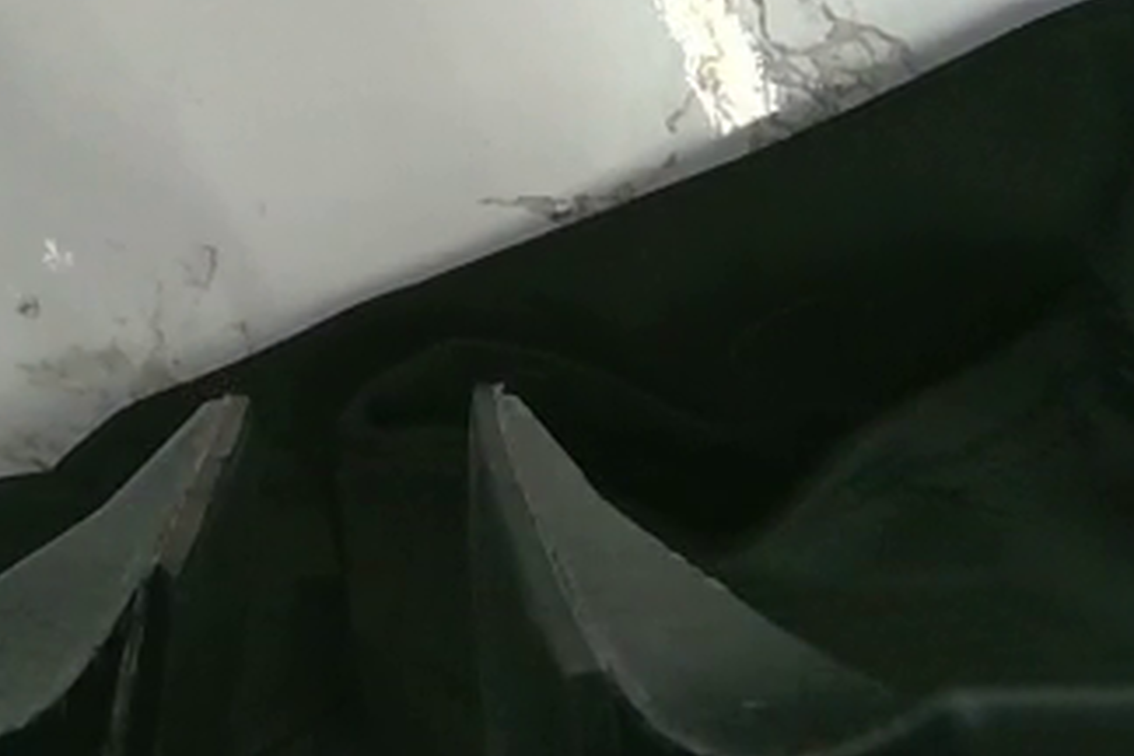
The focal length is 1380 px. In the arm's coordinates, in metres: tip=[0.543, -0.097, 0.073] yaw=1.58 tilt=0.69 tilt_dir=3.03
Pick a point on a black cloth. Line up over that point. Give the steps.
Black cloth: at (1044, 372)
Spot straight below the gripper: (322, 312)
Offset right in the image ≈ 0.097 m
Offset up in the image ≈ -0.005 m
Image right, in the arm's axes = (cos(yaw), sin(yaw)) = (cos(1.58), sin(1.58)) = (-0.009, 1.000)
Image up, in the arm's axes = (-sin(yaw), cos(yaw)) = (-1.000, -0.009)
Move = offset right × image right + offset up × image up = 0.097 × (-0.009, 1.000) + (-0.005) × (-1.000, -0.009) = (0.004, 0.097) m
Goal = tip + move = (0.543, -0.097) + (0.004, 0.097) = (0.547, 0.000) m
Distance to move = √(0.004² + 0.097²) = 0.097 m
Lined up before moving (within 0.02 m)? 0.097 ≥ 0.02, so no
